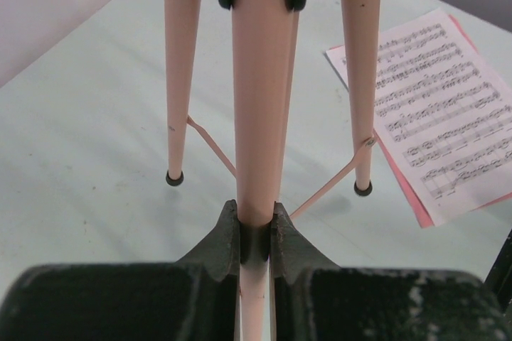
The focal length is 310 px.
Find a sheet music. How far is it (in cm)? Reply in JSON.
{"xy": [470, 145], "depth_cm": 40.9}
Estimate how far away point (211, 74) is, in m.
0.468
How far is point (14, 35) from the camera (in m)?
0.454
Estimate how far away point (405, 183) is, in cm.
39.5
